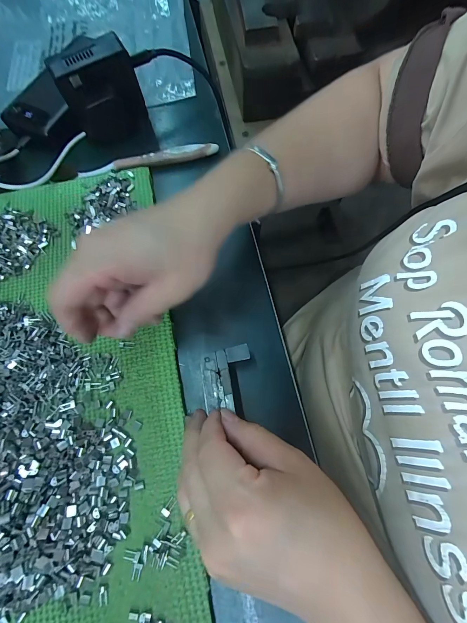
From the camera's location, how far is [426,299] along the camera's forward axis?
0.522 feet

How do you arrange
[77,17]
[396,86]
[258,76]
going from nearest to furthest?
[396,86] < [258,76] < [77,17]

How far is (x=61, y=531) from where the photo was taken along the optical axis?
0.634 ft

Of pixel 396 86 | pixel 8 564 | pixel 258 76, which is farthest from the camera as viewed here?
pixel 258 76

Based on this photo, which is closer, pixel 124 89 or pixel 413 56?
pixel 413 56

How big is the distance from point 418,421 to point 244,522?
0.102 meters

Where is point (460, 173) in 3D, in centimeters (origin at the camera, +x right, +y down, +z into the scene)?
(15.6, -9.4, 19.2)

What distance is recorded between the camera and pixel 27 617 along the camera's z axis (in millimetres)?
188

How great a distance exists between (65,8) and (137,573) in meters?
0.680

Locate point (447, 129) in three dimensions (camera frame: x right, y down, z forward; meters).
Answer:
(0.139, -0.118, 0.182)

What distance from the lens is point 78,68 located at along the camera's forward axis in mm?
266

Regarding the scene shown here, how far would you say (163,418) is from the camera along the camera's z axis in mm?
222

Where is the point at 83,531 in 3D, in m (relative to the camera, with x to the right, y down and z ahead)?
(-0.104, 0.153, 0.195)

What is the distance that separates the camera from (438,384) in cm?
14.5

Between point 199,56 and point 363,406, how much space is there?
0.461 m

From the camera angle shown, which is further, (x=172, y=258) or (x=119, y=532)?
(x=119, y=532)

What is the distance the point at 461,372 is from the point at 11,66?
603 millimetres

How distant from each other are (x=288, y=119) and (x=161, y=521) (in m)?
0.327

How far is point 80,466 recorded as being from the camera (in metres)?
0.209

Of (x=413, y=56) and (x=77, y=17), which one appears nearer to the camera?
(x=413, y=56)

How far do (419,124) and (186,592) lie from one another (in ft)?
1.188

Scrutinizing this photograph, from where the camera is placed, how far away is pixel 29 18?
1.327 ft

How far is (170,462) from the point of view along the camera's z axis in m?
0.212
